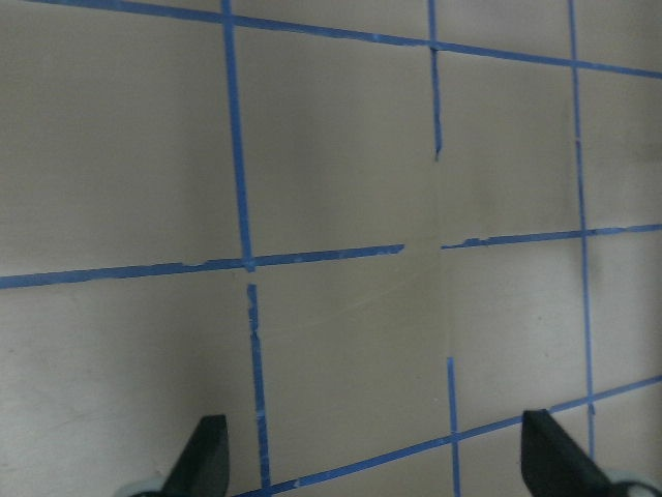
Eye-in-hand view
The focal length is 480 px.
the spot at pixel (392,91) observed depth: 21.2 inches.
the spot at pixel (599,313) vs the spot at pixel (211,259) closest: The spot at pixel (211,259).
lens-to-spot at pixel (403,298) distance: 21.8 inches.
